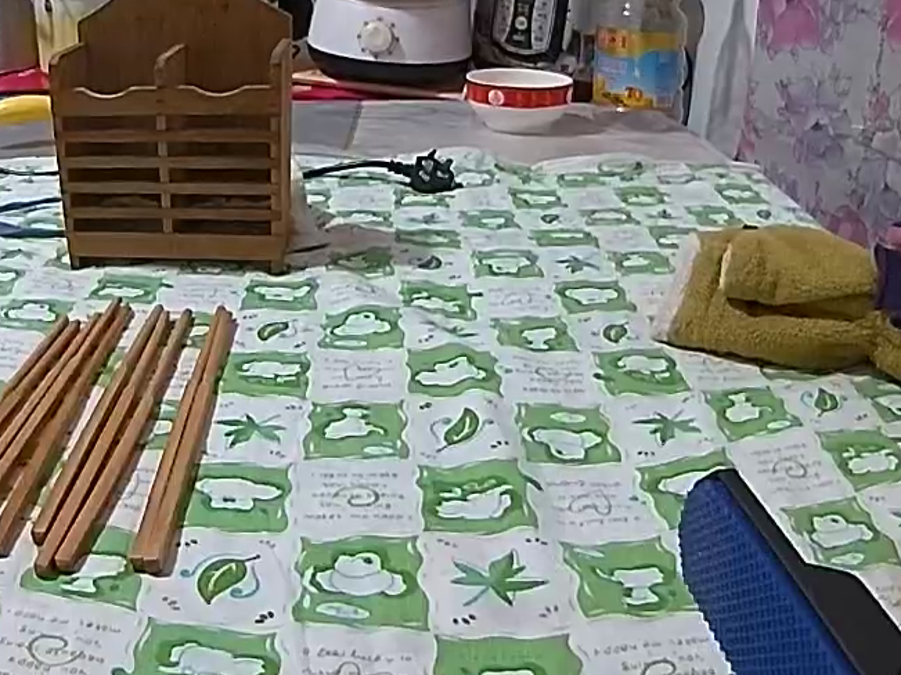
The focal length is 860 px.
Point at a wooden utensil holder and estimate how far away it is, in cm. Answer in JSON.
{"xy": [168, 103], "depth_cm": 50.1}
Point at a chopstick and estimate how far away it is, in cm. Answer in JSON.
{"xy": [176, 477], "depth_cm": 32.1}
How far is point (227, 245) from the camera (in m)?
0.54
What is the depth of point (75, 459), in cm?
32.9
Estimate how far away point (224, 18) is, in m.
0.54
